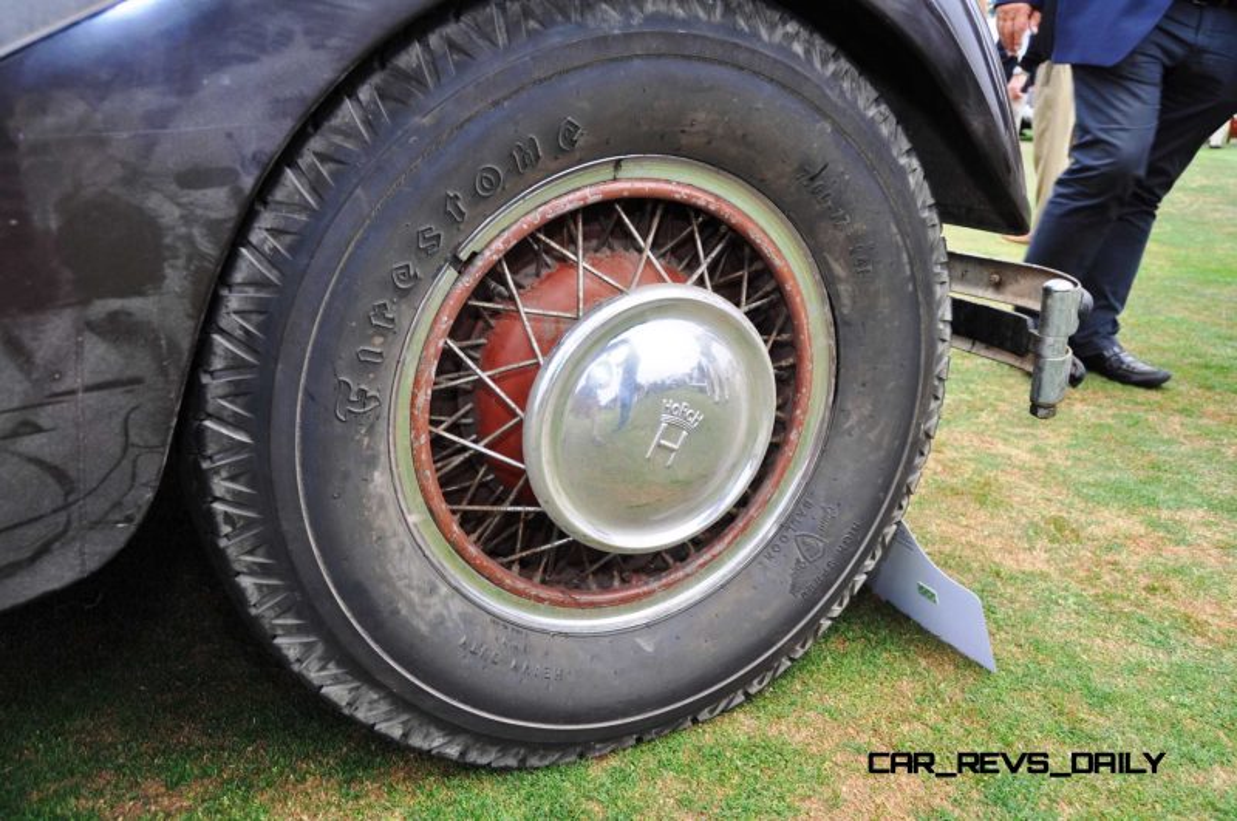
What's the camera's distance to point (793, 436)?
A: 5.5 feet
B: 8.9 feet
A
Depth order question: does point (916, 337) come after the tire sidewall going away from the camera?
A: No
B: Yes
B
What distance is there between the chrome wheel rim at pixel (503, 302) and the tire sidewall at pixel (396, 280)?
A: 0.5 feet
B: 1.1 feet
C: 0.7 feet
A
Can you tell how far the chrome wheel rim is from the camera?
A: 3.3 feet
B: 5.1 feet
B
I'm checking: point (302, 280) further than 10 feet from the camera?
A: No
B: Yes
A
What is the depth value of point (373, 27)?
A: 2.1 feet
B: 0.9 feet
C: 4.5 feet
D: 9.9 feet
C
Estimate how far point (302, 280) lies from point (793, 436) in the physical scene.
A: 1.9 feet
B: 2.6 feet
A
